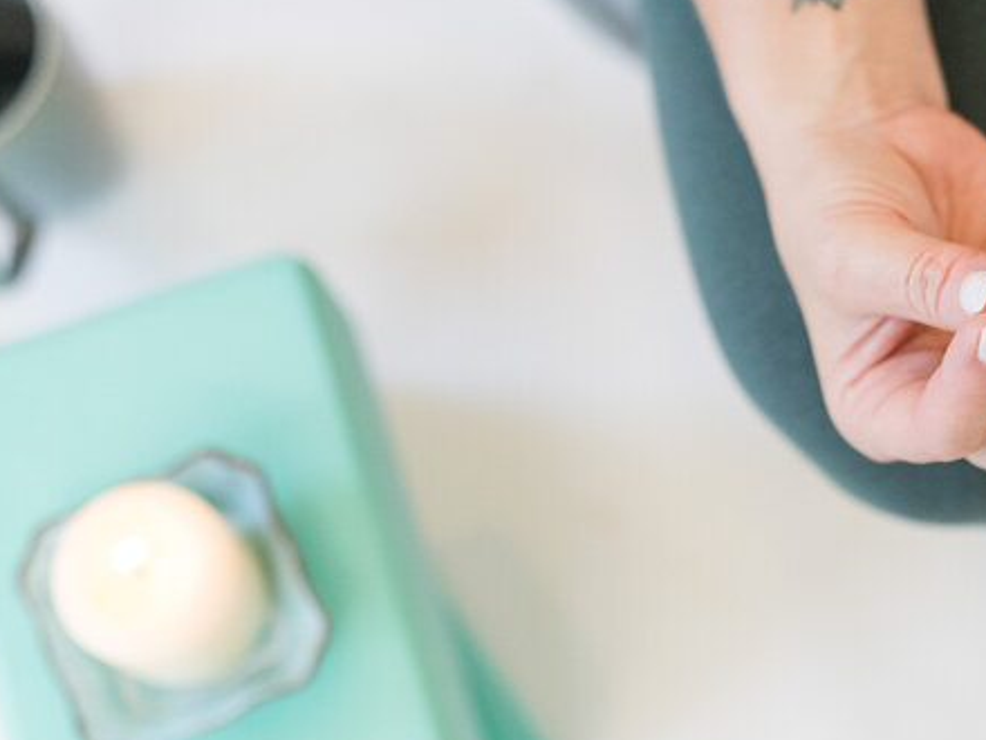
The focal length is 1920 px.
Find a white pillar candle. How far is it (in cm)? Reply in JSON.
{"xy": [157, 584], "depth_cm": 60.1}
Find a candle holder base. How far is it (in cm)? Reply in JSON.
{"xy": [196, 707], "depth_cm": 63.6}
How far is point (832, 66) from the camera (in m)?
0.63
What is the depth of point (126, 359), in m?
0.68
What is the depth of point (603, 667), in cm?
84.0
